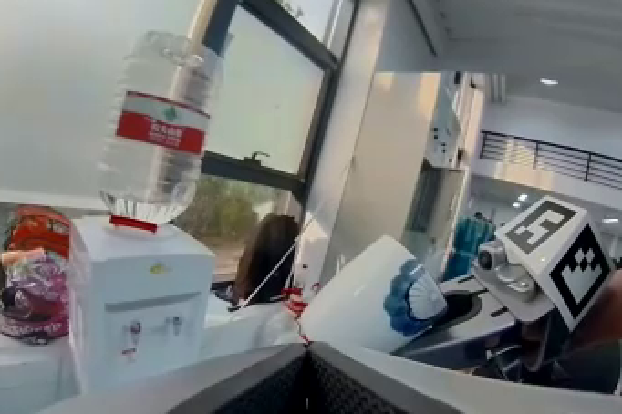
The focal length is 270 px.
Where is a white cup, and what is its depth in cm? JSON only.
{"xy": [385, 300], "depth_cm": 17.4}
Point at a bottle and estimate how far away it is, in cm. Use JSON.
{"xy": [170, 82], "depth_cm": 53.8}
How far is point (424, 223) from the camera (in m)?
1.591
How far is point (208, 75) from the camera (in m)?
0.600
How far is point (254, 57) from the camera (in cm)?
132.2
